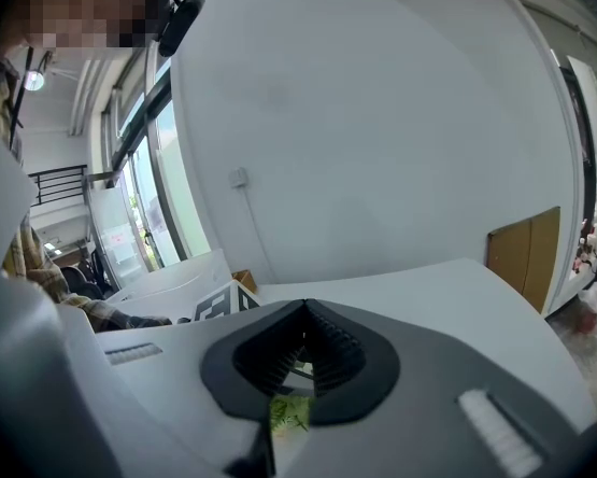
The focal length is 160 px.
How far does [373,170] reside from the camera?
21.57 inches

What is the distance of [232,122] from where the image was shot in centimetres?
66.2

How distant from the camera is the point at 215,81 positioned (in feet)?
1.969

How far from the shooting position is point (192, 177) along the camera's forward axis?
2.759ft

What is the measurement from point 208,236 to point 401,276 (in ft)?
3.313

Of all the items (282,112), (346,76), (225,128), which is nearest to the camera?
(346,76)

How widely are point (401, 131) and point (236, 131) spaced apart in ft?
2.441

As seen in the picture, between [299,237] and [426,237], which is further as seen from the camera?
[299,237]

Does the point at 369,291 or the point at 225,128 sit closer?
the point at 369,291

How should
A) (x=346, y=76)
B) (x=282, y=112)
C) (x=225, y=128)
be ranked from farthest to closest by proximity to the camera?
(x=225, y=128)
(x=282, y=112)
(x=346, y=76)

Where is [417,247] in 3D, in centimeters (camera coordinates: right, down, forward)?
(48.3, 4.3, 57.0)

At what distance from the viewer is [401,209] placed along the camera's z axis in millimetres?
556

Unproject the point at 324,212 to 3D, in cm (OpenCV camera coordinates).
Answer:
(10.9, -11.1, 67.3)

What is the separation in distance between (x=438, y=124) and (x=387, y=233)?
1.572 ft

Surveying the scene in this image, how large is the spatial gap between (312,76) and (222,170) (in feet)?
2.066

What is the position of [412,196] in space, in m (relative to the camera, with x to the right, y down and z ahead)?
(0.437, -0.154, 0.526)

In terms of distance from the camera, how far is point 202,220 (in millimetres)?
915

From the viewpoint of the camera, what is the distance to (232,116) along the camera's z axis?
2.136ft

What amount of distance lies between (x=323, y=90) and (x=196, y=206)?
36.28 inches

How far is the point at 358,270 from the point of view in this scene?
2.304ft

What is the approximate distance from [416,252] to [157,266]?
3020mm

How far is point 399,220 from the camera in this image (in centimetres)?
57.2

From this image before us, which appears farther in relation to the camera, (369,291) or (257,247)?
(257,247)
